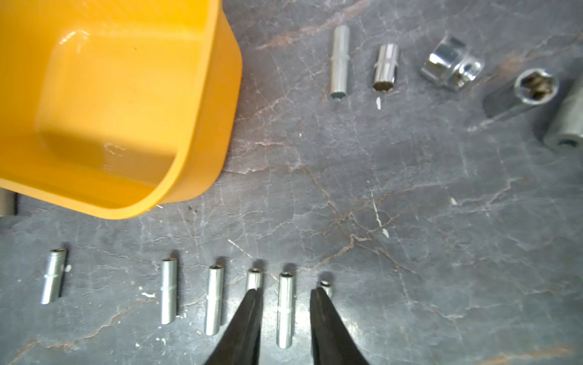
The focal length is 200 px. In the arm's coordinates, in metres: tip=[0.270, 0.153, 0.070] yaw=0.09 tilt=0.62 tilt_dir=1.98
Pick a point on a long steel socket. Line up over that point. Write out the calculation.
Long steel socket: at (55, 265)
Going straight down, the gripper lands at: (304, 263)
Error right in the picture ≈ -0.239 m
Error up in the picture ≈ -0.014 m
Picture right, in the arm's axes = (cos(yaw), sin(yaw)) = (cos(0.09), sin(0.09)) = (0.996, 0.090)
Picture up, in the arm's axes = (-sin(yaw), cos(yaw)) = (-0.090, 0.996)
Move = error right × picture right + error up × picture up = -0.239 × (0.996, 0.090) + (-0.014) × (-0.090, 0.996) = (-0.237, -0.035) m
New position = tip + move = (0.270, 0.153) + (-0.237, -0.035) = (0.033, 0.118) m
Distance to move = √((-0.237)² + (-0.035)²) = 0.240 m
Lined up to begin with (within 0.02 m)? 0.240 ≥ 0.02, so no
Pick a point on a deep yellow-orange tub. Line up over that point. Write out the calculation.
Deep yellow-orange tub: at (120, 75)
Going straight down, the gripper lands at: (304, 263)
Error right in the picture ≈ -0.180 m
Error up in the picture ≈ 0.159 m
Picture right, in the arm's axes = (cos(yaw), sin(yaw)) = (cos(0.09), sin(0.09)) = (0.996, 0.090)
Picture up, in the arm's axes = (-sin(yaw), cos(yaw)) = (-0.090, 0.996)
Move = error right × picture right + error up × picture up = -0.180 × (0.996, 0.090) + 0.159 × (-0.090, 0.996) = (-0.194, 0.142) m
New position = tip + move = (0.270, 0.153) + (-0.194, 0.142) = (0.076, 0.295) m
Distance to move = √((-0.194)² + 0.142²) = 0.240 m
Lined up to begin with (within 0.02 m)? 0.240 ≥ 0.02, so no
